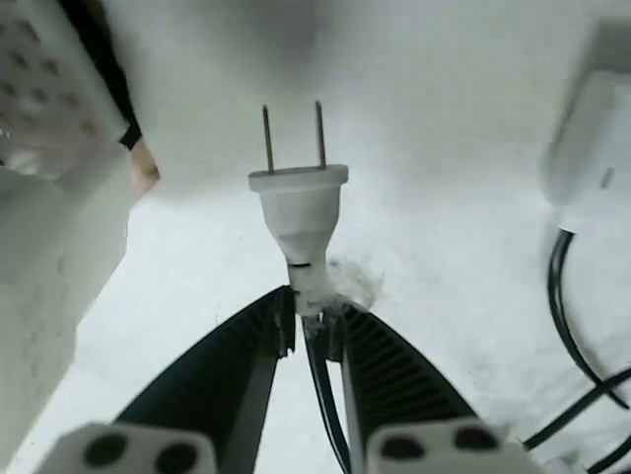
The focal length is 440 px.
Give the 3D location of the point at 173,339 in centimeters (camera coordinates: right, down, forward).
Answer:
(-6.8, 4.6, 20.1)

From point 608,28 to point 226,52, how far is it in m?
0.131

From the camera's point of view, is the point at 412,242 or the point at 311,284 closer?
the point at 311,284

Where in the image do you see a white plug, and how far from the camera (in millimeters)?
(297, 203), 114 millimeters

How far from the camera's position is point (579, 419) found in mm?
262

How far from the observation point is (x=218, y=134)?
15.7 cm

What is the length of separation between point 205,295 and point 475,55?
0.459ft

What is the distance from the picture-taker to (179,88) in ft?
0.486

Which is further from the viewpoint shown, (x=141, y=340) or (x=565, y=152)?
(x=141, y=340)

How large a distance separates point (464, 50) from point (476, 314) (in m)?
0.119

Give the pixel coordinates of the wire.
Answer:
(325, 404)

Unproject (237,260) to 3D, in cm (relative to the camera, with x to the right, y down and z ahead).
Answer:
(-3.6, 0.9, 18.3)

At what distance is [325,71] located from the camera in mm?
150

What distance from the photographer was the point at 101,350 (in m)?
0.199

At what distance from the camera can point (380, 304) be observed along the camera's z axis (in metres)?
0.203

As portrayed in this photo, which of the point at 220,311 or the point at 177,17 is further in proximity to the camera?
the point at 220,311

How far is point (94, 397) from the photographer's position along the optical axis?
0.700ft

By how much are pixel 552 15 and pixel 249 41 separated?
10.1 cm

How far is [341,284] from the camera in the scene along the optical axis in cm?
19.5
